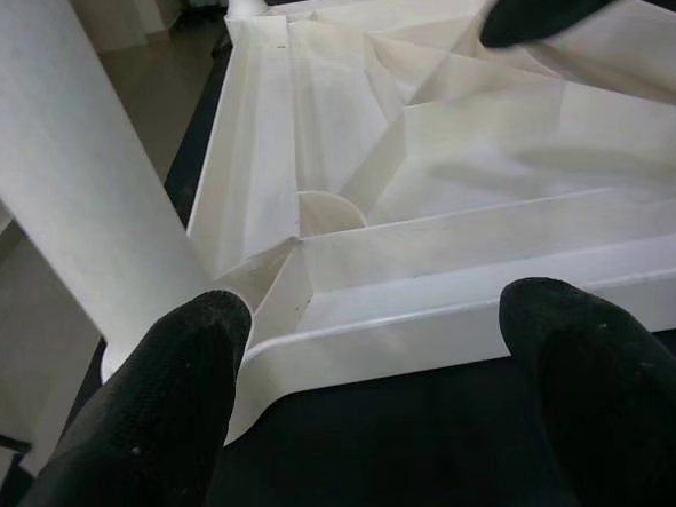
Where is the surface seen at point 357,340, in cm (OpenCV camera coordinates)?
(0.6, 2.8, 14.8)

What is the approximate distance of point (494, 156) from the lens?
0.262 metres

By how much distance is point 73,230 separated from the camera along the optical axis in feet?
0.383

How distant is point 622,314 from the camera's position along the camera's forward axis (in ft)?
0.240

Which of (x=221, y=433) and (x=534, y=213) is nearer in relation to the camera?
(x=221, y=433)

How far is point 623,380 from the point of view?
0.063 m

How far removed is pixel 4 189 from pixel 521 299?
118mm

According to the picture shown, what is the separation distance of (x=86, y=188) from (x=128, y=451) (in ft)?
0.252

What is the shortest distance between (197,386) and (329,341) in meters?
0.078

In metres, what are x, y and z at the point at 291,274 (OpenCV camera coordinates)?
(-0.018, 0.008, 0.182)

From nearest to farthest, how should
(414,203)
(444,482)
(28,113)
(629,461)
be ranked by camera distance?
(629,461)
(28,113)
(444,482)
(414,203)

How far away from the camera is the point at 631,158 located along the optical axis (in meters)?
0.241

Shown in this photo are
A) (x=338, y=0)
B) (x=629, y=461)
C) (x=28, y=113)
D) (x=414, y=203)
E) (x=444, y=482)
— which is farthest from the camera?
(x=338, y=0)

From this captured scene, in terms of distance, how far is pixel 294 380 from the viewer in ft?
0.527

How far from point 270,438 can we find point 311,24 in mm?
399

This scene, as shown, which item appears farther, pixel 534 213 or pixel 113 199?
pixel 534 213

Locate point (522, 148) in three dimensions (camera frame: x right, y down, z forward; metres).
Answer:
(0.105, -0.060, 0.262)

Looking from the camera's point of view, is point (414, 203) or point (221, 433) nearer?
point (221, 433)

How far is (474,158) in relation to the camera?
0.263 meters

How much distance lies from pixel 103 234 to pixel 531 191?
0.666 ft

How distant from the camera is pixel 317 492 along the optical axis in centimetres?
14.7

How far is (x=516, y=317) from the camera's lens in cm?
9.3
